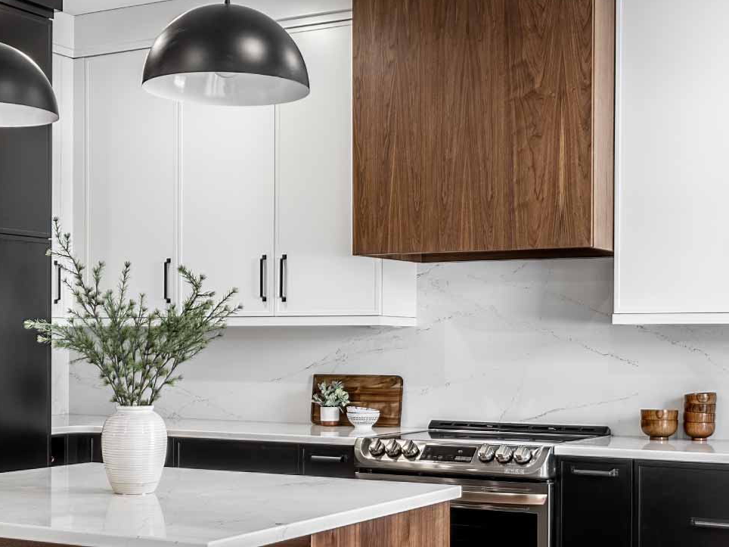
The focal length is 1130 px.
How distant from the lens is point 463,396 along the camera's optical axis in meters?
4.67

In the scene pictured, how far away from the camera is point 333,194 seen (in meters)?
4.58

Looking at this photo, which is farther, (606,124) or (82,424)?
(82,424)

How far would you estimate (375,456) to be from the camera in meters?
4.11

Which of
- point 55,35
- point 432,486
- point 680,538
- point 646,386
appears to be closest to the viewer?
point 432,486

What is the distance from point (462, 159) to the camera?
13.6 feet

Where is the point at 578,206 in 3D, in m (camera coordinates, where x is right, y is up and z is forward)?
(0.74, 0.23, 3.91)

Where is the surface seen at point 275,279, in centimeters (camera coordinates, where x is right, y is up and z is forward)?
(-37, -2, 470)

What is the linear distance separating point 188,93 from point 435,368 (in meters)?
2.20

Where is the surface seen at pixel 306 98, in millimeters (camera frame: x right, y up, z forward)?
(-239, 723, 4688)

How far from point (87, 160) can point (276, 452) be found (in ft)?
5.62

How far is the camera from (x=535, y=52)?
13.2 feet

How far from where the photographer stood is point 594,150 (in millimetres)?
3901

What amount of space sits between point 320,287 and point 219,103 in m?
1.81

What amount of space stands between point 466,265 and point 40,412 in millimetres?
1802

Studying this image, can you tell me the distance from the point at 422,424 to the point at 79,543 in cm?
281

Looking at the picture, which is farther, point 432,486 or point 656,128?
point 656,128

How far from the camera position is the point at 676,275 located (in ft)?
12.8

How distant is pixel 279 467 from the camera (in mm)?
4385

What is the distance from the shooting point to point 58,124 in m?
5.20

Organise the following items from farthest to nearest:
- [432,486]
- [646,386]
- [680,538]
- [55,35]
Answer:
[55,35] > [646,386] > [680,538] > [432,486]

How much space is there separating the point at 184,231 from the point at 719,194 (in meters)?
2.25
